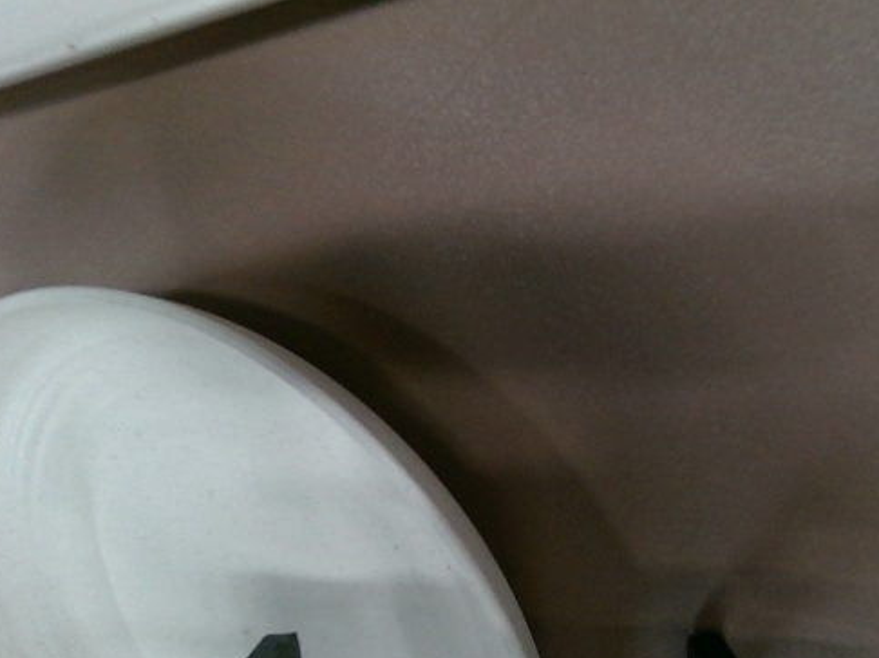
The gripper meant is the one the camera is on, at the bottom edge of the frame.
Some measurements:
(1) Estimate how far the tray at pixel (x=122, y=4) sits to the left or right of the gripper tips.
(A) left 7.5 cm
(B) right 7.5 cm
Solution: A
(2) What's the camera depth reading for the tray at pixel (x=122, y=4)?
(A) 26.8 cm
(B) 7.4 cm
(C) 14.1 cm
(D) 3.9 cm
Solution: C
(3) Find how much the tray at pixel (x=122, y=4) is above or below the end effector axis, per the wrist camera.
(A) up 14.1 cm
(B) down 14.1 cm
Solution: A
